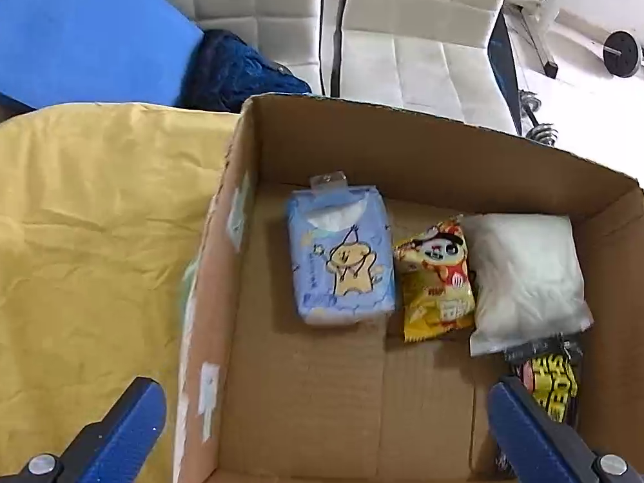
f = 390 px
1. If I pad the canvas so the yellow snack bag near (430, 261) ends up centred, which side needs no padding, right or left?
left
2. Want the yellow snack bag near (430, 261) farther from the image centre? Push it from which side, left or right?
left
